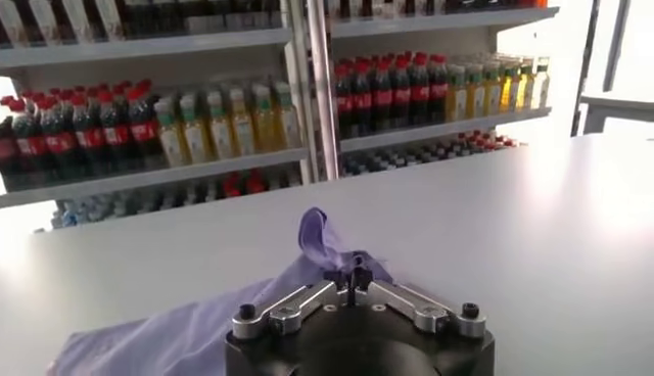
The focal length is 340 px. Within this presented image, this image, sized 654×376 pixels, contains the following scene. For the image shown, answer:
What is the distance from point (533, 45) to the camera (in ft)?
4.411

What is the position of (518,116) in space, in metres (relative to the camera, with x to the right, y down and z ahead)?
(0.728, -0.290, 1.272)

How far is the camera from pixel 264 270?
1.206 ft

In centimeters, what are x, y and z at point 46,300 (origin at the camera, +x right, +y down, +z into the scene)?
(-29.4, 11.3, 35.0)

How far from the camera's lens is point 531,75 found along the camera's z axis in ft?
4.099

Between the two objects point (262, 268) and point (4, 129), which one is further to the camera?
point (4, 129)

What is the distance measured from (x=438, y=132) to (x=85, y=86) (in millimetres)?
1270

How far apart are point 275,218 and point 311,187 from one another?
107 millimetres

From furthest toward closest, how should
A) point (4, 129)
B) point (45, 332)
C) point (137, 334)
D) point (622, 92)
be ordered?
point (622, 92)
point (4, 129)
point (45, 332)
point (137, 334)

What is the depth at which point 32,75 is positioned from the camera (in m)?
1.151

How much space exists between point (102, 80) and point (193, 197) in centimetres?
53.3

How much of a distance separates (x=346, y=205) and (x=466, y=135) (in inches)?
45.08

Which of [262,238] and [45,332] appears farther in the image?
[262,238]

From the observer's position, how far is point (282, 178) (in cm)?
129.6

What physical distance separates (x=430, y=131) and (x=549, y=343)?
3.354 ft

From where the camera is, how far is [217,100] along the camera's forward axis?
1.013m

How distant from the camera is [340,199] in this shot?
516 mm

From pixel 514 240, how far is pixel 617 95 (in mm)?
1090

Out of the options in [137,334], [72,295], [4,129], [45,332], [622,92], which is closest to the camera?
[137,334]

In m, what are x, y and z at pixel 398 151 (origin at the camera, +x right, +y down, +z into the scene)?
(0.304, -0.178, 1.444)

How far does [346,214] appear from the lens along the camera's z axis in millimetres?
472

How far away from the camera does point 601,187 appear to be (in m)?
0.482

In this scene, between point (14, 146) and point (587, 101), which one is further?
point (587, 101)
